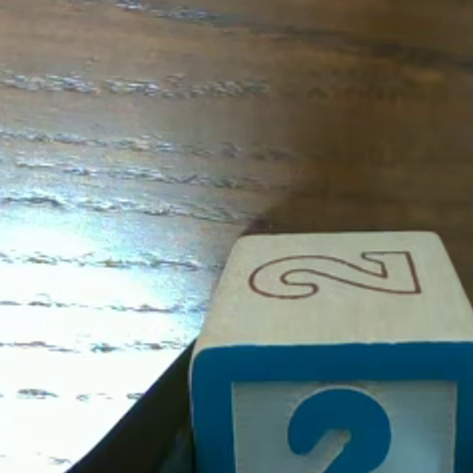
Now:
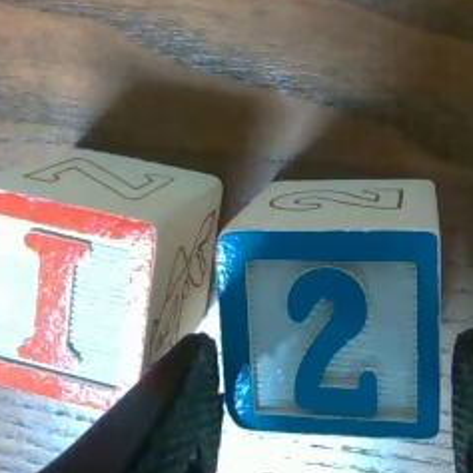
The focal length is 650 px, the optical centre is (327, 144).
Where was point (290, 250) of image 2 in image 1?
moved
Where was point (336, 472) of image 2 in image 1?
out of view
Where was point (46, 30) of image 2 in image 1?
out of view
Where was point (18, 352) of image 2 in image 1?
out of view
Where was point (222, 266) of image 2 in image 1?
moved
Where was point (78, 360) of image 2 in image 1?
out of view
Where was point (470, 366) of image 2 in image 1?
on the gripper
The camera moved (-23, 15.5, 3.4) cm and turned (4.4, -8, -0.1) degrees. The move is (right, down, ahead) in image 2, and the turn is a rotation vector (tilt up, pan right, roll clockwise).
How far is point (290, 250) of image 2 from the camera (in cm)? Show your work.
Match in image 1: it moved, so can't triangulate
Estimated depth ≈ 8.5 cm
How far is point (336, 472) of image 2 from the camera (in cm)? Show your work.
Match in image 1: out of view, so can't triangulate
Estimated depth ≈ 12.3 cm
